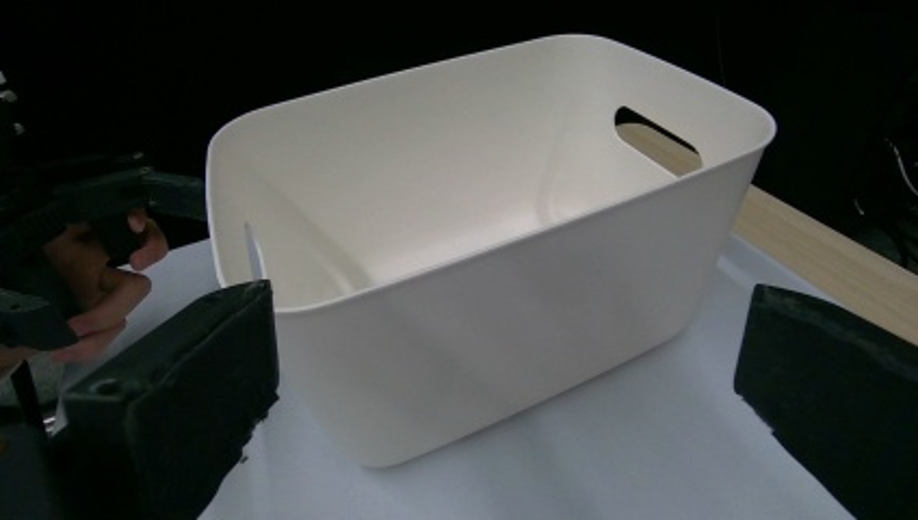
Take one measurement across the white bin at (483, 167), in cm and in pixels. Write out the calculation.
Actual size ≈ 22.2 cm
Edges: (457, 58), (550, 395)
Size in the image = √((550 − 457)² + (395 − 58)²) = 350 px
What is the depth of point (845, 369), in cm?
6.1
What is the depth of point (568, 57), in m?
0.337
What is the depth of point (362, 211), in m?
0.346
